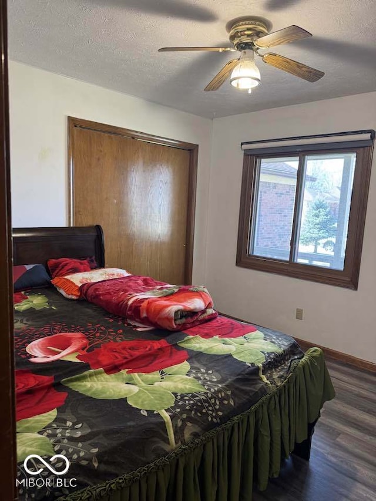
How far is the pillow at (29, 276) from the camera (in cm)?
271.7
